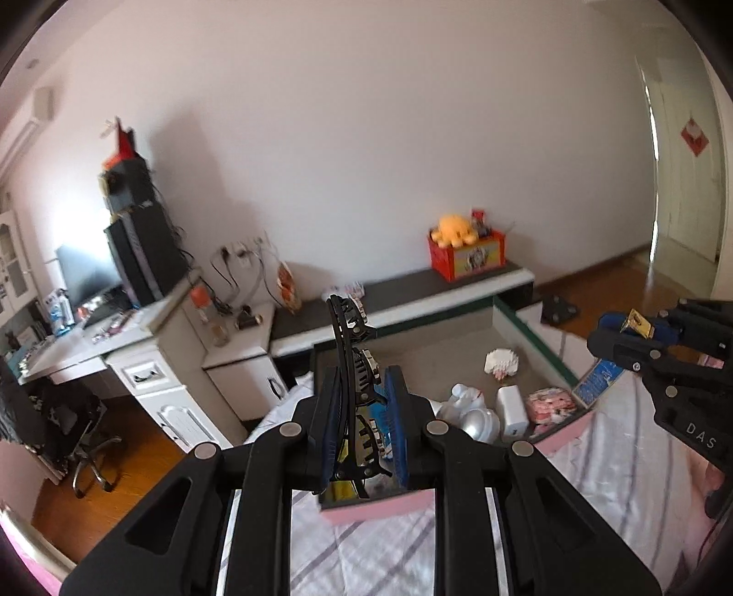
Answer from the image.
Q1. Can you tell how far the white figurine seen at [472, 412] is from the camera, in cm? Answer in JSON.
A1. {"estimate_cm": 24.2}

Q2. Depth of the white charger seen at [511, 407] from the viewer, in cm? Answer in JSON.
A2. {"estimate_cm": 23.7}

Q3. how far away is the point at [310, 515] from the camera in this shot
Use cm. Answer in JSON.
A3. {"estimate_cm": 21.7}

